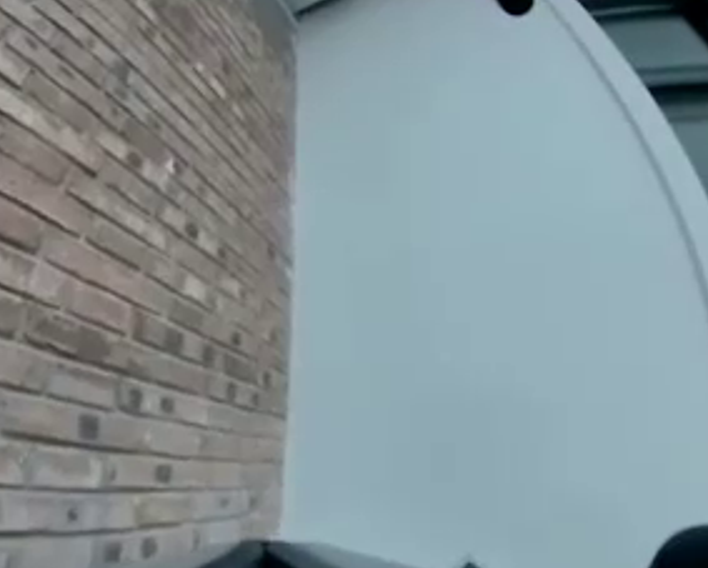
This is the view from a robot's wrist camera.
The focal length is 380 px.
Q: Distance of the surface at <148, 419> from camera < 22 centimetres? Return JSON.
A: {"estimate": false}
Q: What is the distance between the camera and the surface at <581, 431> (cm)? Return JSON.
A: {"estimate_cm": 74.2}
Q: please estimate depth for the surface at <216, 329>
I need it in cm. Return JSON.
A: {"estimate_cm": 71.0}
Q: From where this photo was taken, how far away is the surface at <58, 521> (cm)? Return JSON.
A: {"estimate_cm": 30.5}
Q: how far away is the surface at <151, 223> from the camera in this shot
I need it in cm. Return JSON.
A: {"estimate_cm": 59.2}
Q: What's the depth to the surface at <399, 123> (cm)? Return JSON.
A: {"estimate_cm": 124.8}
